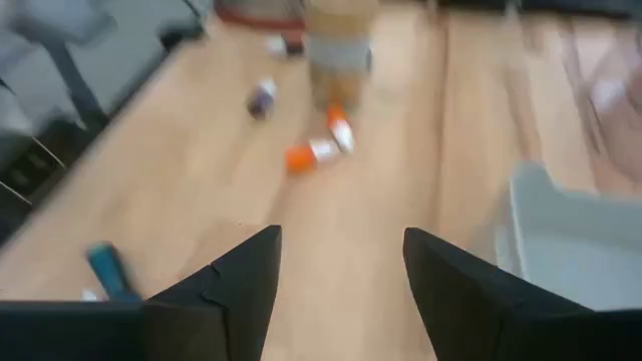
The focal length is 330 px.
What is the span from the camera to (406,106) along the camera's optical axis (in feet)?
1.139

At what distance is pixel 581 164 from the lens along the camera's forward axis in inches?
11.77

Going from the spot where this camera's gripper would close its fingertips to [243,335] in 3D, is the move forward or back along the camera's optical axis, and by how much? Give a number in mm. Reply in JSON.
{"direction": "back", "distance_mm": 40}

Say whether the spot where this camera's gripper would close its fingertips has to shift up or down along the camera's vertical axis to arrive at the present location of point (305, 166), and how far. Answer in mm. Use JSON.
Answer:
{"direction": "up", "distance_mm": 32}

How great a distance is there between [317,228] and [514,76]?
0.979 ft

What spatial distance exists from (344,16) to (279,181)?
5.82 inches

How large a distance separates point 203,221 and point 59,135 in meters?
0.161

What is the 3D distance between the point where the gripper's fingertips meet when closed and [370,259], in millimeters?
151

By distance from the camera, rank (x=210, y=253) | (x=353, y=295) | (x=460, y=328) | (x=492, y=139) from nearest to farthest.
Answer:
1. (x=460, y=328)
2. (x=353, y=295)
3. (x=210, y=253)
4. (x=492, y=139)

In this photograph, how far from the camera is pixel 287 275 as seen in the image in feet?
0.803

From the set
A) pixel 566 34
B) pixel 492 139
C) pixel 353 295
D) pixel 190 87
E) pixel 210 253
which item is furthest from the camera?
pixel 566 34

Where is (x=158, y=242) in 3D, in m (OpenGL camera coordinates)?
(-0.129, -0.049, -0.262)

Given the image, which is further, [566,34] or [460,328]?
[566,34]

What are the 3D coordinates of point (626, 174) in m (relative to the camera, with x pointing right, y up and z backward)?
(0.279, 0.006, -0.291)

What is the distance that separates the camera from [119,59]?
0.413m

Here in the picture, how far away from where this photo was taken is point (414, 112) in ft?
1.122

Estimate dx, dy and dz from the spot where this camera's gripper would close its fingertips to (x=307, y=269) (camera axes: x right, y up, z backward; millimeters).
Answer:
(-19, -48, -138)

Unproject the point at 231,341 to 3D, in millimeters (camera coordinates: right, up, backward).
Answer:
(-17, -31, -63)

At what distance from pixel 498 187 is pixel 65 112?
41.5cm

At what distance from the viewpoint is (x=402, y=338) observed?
218 millimetres

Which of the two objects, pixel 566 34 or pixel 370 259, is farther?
pixel 566 34

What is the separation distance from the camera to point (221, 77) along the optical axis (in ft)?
1.254

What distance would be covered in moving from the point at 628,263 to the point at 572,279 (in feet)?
0.158

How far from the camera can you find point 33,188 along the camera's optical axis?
0.271 m

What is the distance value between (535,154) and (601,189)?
0.192 ft

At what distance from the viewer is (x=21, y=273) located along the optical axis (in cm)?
24.9

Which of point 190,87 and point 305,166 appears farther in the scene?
point 190,87
